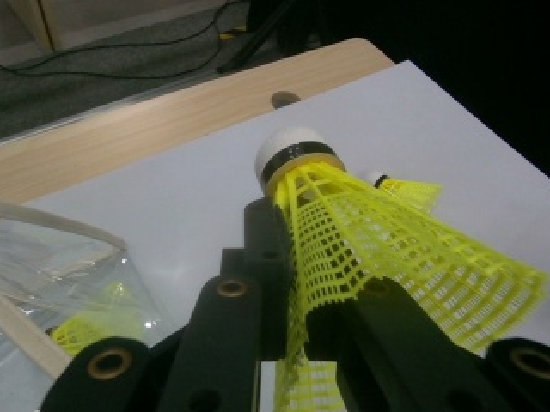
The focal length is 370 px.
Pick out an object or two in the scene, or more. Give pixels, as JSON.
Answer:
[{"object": "yellow shuttlecock", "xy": [361, 249]}]

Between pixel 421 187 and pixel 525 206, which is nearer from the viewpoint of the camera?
pixel 421 187

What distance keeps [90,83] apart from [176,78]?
1.072ft

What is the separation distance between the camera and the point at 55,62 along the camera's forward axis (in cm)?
136.0

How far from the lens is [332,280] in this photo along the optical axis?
79 millimetres

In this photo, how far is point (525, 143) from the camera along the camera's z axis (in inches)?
35.88

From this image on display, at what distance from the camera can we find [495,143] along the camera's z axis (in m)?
0.58

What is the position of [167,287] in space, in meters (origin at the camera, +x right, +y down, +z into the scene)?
(-0.102, 0.077, 0.345)

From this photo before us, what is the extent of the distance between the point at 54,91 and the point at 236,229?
1251 millimetres

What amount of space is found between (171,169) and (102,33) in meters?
1.42

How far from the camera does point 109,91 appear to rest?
1355 mm

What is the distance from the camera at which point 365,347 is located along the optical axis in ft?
0.21

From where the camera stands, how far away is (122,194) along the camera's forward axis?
0.38 meters

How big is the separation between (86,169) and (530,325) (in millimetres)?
523

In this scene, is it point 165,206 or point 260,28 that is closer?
point 165,206

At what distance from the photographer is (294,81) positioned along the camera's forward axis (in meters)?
0.58

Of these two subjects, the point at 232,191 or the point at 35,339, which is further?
the point at 232,191

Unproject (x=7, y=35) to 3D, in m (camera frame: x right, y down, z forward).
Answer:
(-1.043, -0.668, 1.368)
